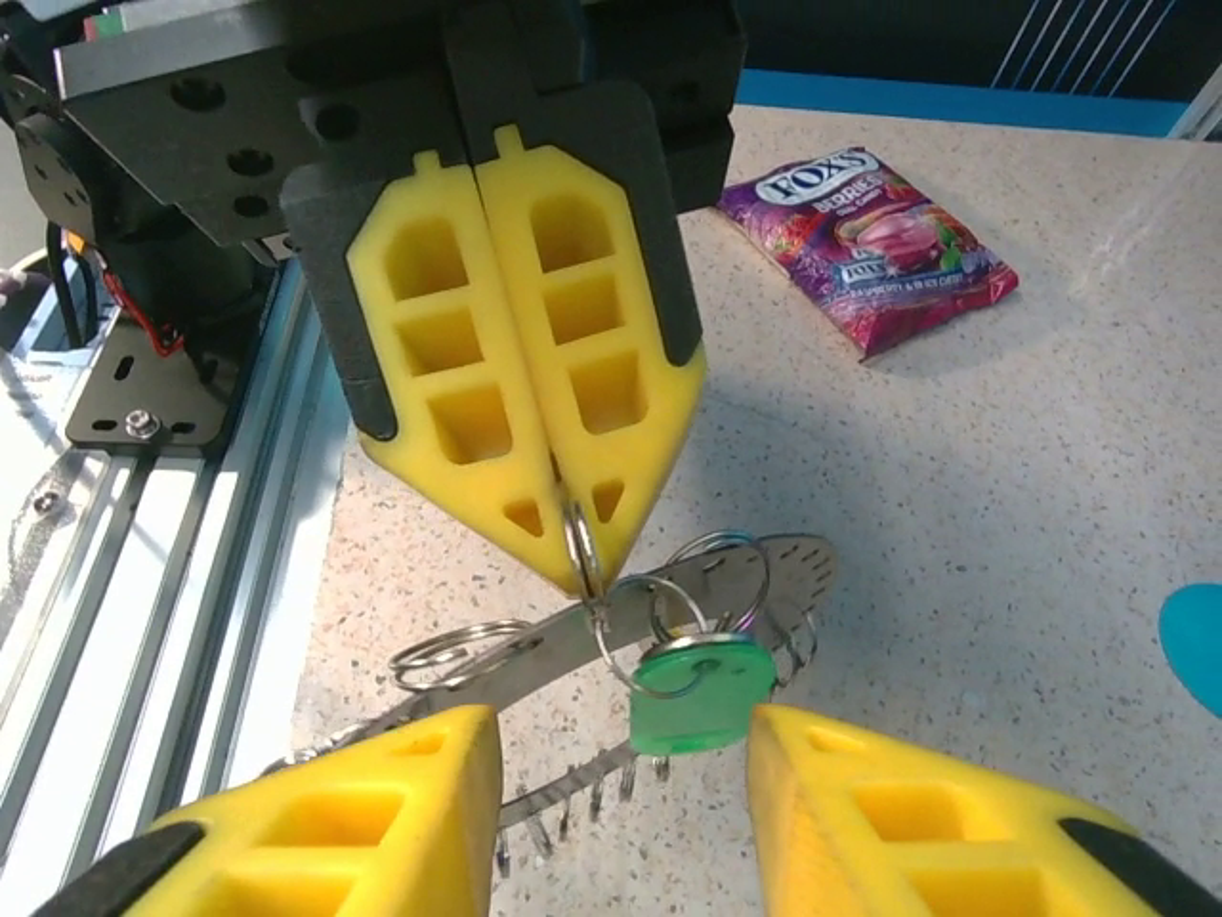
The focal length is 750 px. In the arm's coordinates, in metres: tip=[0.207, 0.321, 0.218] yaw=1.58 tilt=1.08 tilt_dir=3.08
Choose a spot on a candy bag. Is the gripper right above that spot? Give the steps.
Candy bag: pixel (888, 266)
Going straight down, the gripper lands at: (551, 905)
Offset right in the picture: about 0.179 m
Offset up in the picture: about 0.318 m
Picture right, in the arm's axes = (cos(yaw), sin(yaw)) = (cos(1.58), sin(1.58)) = (-0.009, 1.000)
Picture up, in the arm's axes = (-sin(yaw), cos(yaw)) = (-1.000, -0.009)
Move = offset right * picture right + offset up * picture up = 0.179 * (-0.009, 1.000) + 0.318 * (-1.000, -0.009) = (-0.320, 0.176) m
Target = tip + move = (0.207, 0.321) + (-0.320, 0.176) = (-0.113, 0.497) m
Length of the move = sqrt((-0.320)^2 + 0.176^2) = 0.365 m
Lined up (within 0.02 m)? 0.365 >= 0.02, so no
